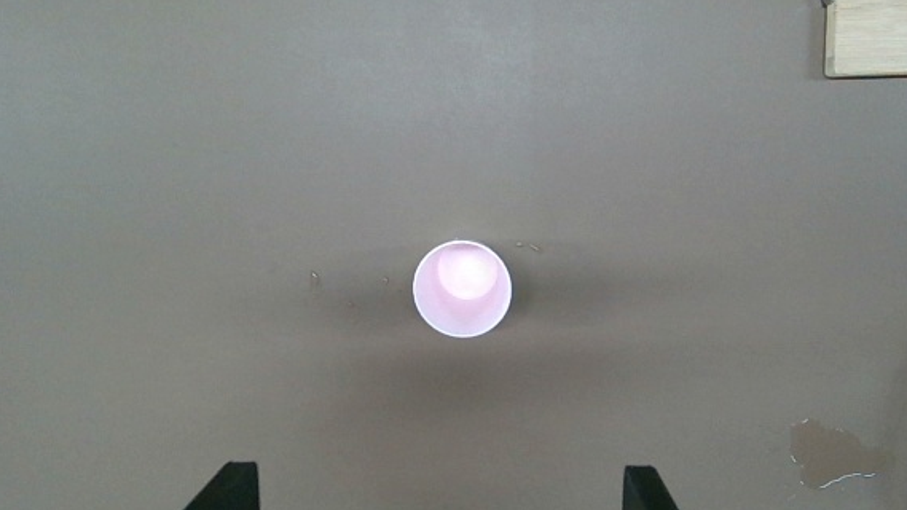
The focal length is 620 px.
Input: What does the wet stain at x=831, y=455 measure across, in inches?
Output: ~2.3 in.
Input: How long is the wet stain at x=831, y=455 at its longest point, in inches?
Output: ~3.5 in.
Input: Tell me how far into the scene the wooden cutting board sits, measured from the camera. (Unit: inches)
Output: ~20.4 in.
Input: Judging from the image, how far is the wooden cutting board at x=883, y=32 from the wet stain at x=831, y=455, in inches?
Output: ~15.1 in.
